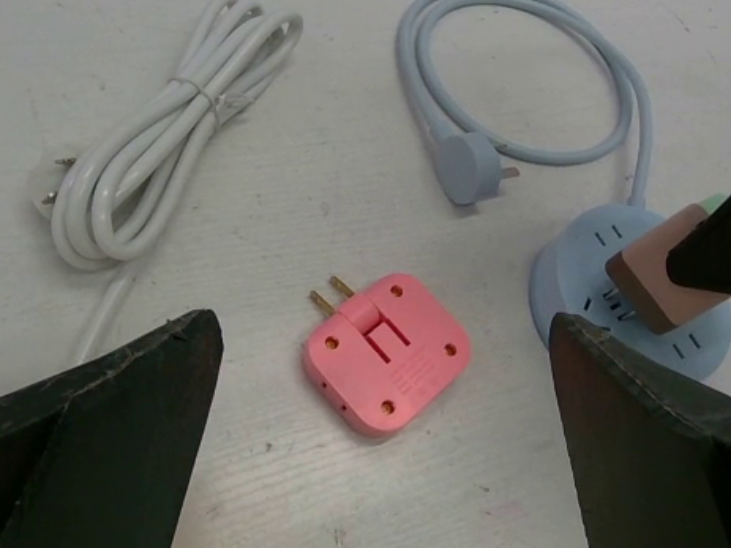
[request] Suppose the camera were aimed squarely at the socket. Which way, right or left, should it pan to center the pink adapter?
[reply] Left.
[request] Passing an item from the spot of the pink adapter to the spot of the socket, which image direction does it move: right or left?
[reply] Right.
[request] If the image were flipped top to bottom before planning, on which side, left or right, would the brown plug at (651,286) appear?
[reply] Right.
